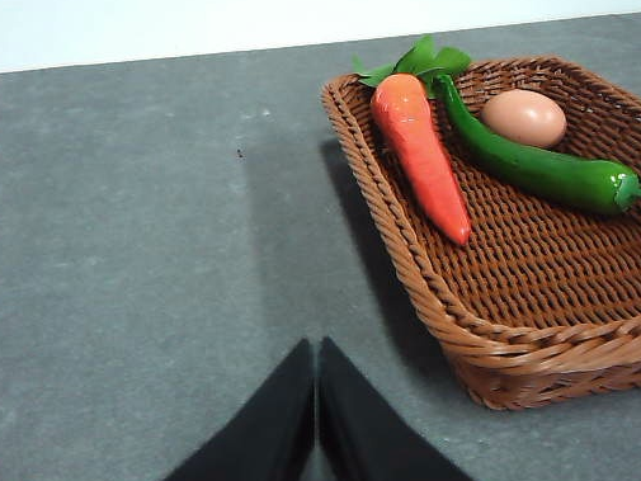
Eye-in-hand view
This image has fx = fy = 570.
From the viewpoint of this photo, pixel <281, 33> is 28.5 inches away.
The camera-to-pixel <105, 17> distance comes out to 26.6 inches.
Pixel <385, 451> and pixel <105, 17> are 28.1 inches apart.
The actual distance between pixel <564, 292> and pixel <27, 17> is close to 25.7 inches.
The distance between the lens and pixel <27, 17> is 26.0 inches.
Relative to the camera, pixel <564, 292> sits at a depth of 12.0 inches.
